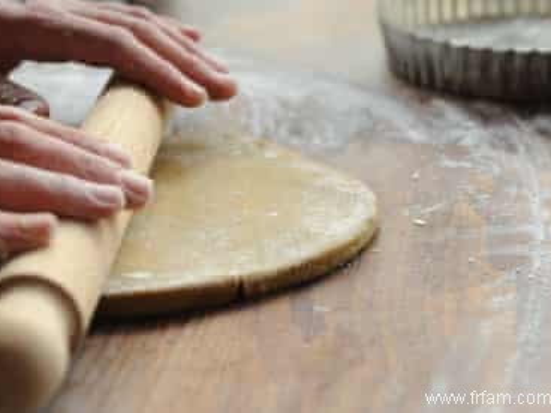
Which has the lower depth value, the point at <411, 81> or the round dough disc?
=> the round dough disc
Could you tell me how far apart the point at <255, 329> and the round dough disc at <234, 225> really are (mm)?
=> 93 millimetres
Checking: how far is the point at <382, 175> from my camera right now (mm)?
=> 1081 millimetres
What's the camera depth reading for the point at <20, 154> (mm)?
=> 895 millimetres
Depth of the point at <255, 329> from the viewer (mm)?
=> 902 millimetres
